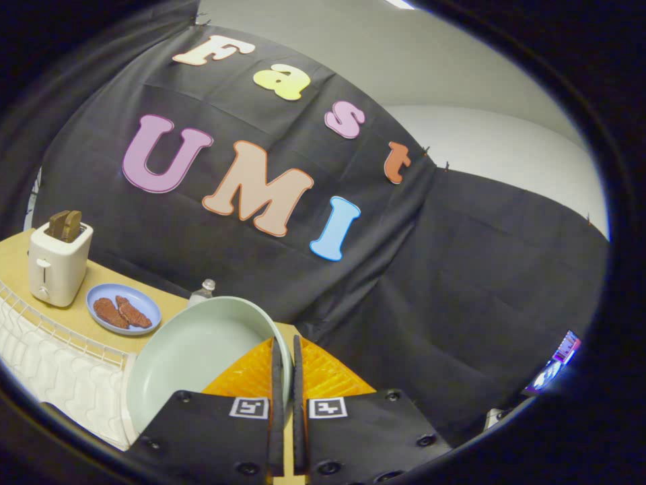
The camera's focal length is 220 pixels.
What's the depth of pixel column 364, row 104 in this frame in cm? 97.9 cm
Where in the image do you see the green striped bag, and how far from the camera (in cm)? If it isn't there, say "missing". missing
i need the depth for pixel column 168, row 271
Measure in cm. 66.9 cm
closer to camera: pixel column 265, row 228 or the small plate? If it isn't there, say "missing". The small plate
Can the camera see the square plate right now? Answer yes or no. No
